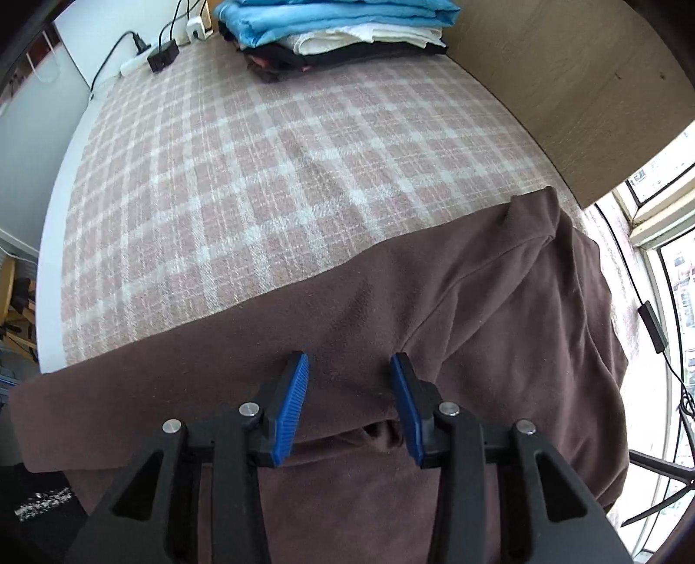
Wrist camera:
3D distance between the spot at pixel (246, 130) and the spot at pixel (405, 178) - 14.8 centimetres
farthest of the spot at pixel (293, 315) and the spot at pixel (424, 208) - the spot at pixel (424, 208)
real distance the spot at pixel (276, 285) to the spot at pixel (293, 315) - 3.8 centimetres
distance camera to the spot at pixel (246, 130) - 19.8 centimetres
spatial distance the spot at pixel (424, 208) to the spot at pixel (493, 438) - 15.8 centimetres
camera-to-spot at pixel (169, 143) distance - 19.4 centimetres
the spot at pixel (493, 438) depth value - 6.6 centimetres
more distant: the spot at pixel (276, 285) or the spot at pixel (405, 178) - the spot at pixel (405, 178)
